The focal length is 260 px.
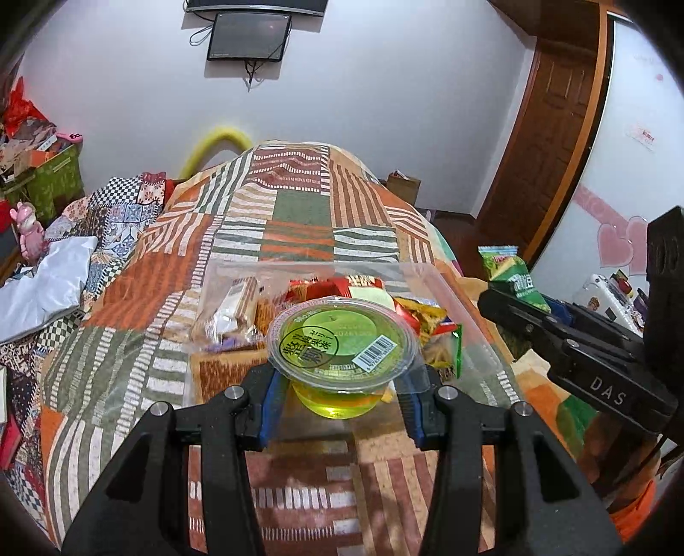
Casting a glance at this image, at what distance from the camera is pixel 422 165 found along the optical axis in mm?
1782

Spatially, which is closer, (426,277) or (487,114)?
(426,277)

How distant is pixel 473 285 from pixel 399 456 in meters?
0.357

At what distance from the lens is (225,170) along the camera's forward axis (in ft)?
1.779

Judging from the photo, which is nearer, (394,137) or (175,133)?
(175,133)

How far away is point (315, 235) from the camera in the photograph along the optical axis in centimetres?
44.4

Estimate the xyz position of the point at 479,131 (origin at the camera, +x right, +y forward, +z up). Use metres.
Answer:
(1.113, 1.687, 1.168)

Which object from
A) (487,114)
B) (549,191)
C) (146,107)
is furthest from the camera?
(487,114)

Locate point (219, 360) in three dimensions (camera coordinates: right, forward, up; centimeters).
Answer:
(-7.5, 14.1, -5.1)

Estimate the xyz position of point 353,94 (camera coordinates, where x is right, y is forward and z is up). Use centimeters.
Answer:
(6.4, 129.2, 107.5)

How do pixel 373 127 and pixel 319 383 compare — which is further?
pixel 373 127

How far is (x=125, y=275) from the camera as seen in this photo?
0.308 meters

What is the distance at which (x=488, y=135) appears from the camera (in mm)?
1733

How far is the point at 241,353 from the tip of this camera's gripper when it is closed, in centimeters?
6.1

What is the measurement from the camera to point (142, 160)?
1092mm

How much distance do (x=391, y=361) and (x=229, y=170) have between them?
60.4 cm

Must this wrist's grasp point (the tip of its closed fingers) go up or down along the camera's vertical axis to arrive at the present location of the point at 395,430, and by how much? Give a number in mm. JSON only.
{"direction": "down", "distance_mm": 105}

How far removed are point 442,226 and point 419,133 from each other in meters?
0.827

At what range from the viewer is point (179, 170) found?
124.2 cm

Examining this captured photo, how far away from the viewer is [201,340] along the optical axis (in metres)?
0.150

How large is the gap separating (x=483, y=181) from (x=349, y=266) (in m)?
2.256

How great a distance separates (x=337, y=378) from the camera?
0.078m

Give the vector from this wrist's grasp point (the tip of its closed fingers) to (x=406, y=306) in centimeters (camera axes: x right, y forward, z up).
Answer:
(5.0, 7.2, 1.1)

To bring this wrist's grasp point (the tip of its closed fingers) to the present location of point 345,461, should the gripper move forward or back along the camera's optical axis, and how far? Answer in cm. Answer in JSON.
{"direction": "forward", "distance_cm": 4.6}

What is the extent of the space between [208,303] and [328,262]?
233 mm

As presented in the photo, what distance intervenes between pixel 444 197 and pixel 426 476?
2.220 meters

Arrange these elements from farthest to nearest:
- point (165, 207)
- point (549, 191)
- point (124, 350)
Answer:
1. point (549, 191)
2. point (165, 207)
3. point (124, 350)
